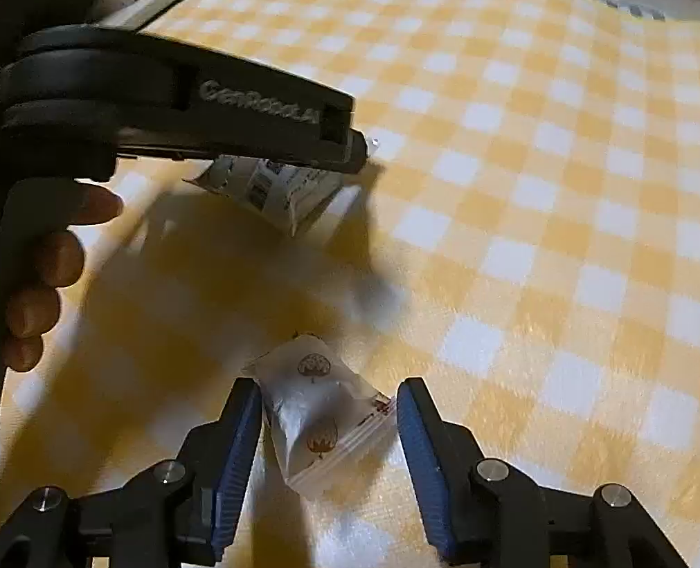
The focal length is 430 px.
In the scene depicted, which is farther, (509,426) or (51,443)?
(51,443)

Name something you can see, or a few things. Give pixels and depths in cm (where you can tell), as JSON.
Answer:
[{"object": "packet", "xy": [271, 189]}, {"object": "cloth", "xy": [611, 172], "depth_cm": 15.8}, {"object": "small white wrapped snack", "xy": [327, 421], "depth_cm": 12.1}]

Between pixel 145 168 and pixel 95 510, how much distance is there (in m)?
0.20

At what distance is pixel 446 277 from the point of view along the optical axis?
0.15 m

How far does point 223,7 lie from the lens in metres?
0.31

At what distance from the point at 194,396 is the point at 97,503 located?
0.08m

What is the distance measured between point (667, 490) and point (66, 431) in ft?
0.73

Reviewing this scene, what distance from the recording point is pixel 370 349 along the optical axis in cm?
14.2

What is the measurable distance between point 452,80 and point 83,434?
0.25 metres

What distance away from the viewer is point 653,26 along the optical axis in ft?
0.68

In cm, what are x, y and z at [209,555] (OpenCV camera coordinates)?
(-2.4, 4.8, 6.2)

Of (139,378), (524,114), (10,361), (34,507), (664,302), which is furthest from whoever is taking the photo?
(524,114)

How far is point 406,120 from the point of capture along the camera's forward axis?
198mm

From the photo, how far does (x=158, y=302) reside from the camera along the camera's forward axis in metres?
0.17

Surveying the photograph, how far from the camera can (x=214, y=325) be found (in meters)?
0.16

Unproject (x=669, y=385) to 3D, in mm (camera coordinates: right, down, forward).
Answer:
(106, 34, 109)

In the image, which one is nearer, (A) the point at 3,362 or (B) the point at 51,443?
(A) the point at 3,362

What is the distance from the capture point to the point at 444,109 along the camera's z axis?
19.8 cm
